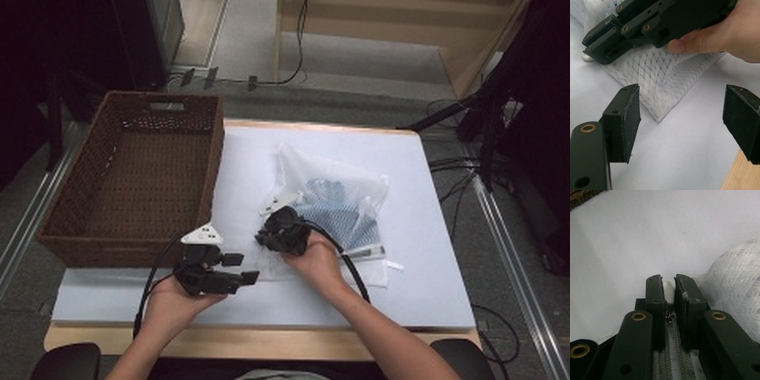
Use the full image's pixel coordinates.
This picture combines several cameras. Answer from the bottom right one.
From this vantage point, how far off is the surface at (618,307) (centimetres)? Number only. 11.4
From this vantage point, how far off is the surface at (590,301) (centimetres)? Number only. 11.6
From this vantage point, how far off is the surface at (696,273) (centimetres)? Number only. 11.7
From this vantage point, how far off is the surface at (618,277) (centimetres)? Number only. 12.1
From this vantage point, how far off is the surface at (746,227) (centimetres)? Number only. 13.0
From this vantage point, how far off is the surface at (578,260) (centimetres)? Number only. 12.7
